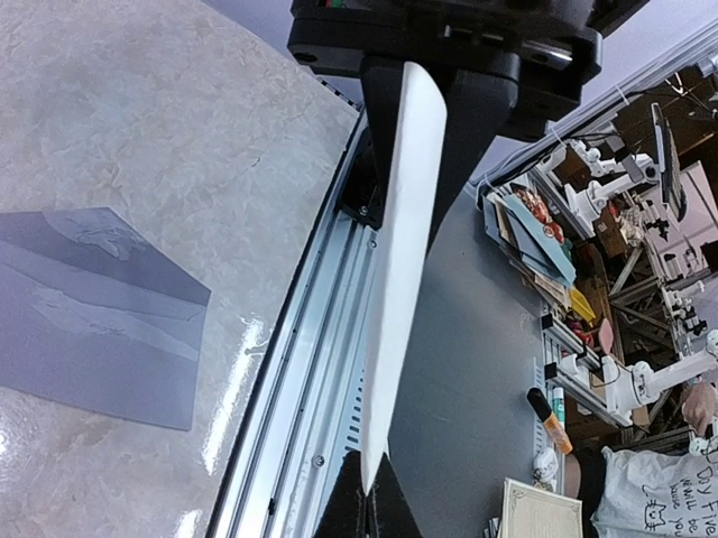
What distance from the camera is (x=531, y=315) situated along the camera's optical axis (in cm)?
72.9

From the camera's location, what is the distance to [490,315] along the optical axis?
2.064 ft

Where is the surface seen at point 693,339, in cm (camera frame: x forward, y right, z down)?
(247.9, 281.1, 58.3)

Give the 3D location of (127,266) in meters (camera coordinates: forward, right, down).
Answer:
(0.291, -0.193, -0.003)

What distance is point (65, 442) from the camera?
0.710ft

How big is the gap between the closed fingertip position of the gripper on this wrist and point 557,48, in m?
0.134

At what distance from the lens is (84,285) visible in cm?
27.1

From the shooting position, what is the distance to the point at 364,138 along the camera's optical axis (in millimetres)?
609

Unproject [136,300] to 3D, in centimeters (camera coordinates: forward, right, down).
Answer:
(29.6, -18.7, 2.6)

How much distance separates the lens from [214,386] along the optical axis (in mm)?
315

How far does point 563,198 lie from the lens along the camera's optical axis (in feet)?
3.866

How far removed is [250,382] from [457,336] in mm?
317

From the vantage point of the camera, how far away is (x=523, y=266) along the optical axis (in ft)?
2.412

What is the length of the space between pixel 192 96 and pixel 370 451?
1.555 feet

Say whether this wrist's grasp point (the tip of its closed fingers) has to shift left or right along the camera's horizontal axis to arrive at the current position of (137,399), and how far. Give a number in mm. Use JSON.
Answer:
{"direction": "left", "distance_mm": 176}

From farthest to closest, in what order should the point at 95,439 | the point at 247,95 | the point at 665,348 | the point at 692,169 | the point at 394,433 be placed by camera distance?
the point at 692,169
the point at 665,348
the point at 247,95
the point at 394,433
the point at 95,439

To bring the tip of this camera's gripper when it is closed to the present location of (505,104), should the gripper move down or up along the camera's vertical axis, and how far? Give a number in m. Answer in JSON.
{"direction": "up", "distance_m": 0.097}

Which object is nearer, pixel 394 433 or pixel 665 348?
pixel 394 433

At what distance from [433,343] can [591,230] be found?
1036 millimetres

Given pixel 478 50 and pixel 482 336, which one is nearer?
pixel 478 50

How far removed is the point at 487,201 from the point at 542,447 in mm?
481

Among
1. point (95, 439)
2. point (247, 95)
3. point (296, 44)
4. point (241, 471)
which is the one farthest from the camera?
point (247, 95)

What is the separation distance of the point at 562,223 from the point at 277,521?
4.129ft

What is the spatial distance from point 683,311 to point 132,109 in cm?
359.9

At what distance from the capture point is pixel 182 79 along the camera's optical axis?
0.425 metres

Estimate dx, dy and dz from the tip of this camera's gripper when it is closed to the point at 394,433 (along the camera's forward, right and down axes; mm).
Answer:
(317, 36, 129)
